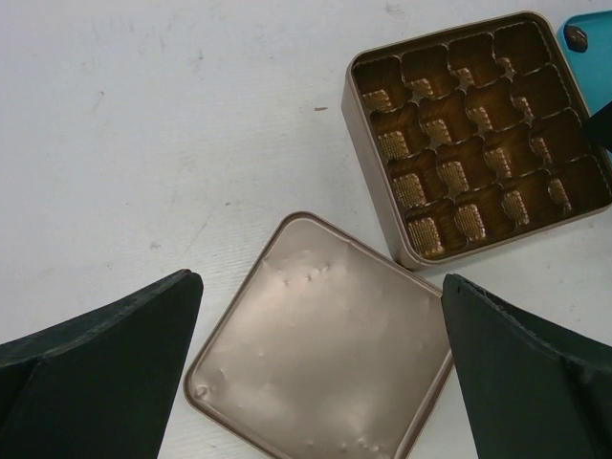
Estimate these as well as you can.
distance camera the dark cookie at x=576, y=36
Give it in millimeters. Just the number.
388

What depth would a depth sensor at the camera report for the tin at x=348, y=91? Give it in millimeters. Just the number.
353

Say whether the spot at pixel x=435, y=130 is located less than 300 millimeters from the camera that shot this. Write 1 for yes and 0 for no.
0

Please determine how far apart the dark cookie at x=576, y=36 and the tin at x=348, y=91 are. Give it in millimeters. Just the number.
243

